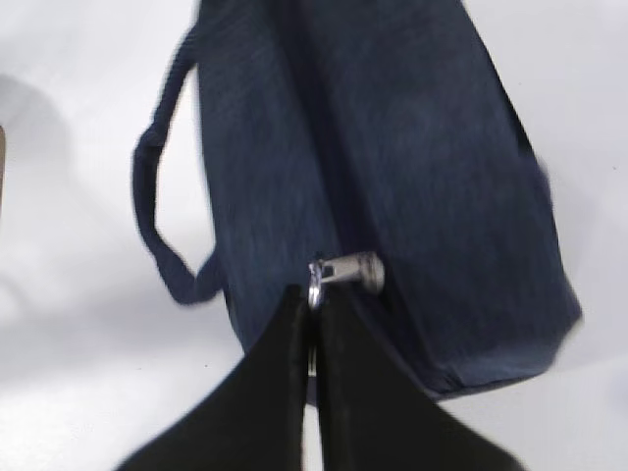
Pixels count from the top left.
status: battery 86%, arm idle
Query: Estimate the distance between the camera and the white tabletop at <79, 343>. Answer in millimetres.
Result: 348
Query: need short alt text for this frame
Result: Dark navy fabric item on white surface
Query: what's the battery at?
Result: 86%
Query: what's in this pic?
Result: A wrist camera view of a dark navy fabric item with a looped strap lying on a white surface, with the dark gripper in front of it at the bottom.
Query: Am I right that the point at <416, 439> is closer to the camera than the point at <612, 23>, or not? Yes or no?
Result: Yes.
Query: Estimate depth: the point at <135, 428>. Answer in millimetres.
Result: 325
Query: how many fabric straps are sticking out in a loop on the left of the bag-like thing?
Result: There is one looped strap.
